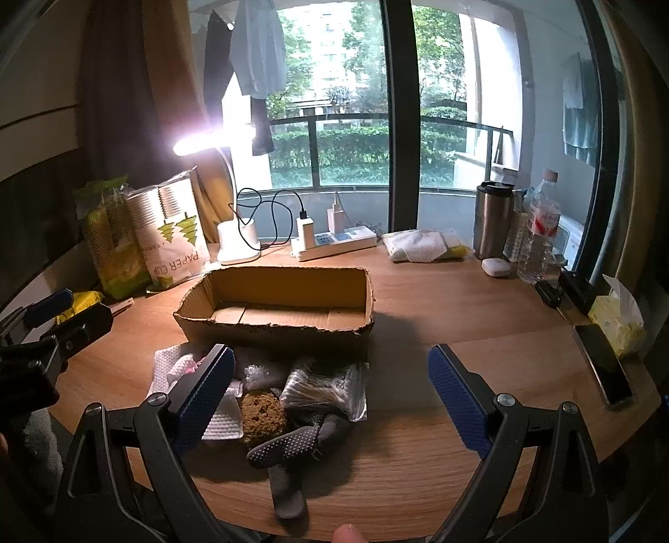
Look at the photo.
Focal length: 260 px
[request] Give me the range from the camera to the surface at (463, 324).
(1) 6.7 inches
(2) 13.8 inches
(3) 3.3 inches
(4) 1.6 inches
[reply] 2
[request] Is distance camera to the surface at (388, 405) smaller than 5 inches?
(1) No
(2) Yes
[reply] 1
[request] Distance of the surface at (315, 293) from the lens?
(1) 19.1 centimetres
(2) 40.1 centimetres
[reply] 2
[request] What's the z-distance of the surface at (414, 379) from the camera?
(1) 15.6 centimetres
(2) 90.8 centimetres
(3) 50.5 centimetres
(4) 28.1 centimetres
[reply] 4
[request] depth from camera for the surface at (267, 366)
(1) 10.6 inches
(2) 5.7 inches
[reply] 1
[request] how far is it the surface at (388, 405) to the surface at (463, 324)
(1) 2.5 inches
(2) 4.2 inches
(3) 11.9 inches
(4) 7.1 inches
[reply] 4
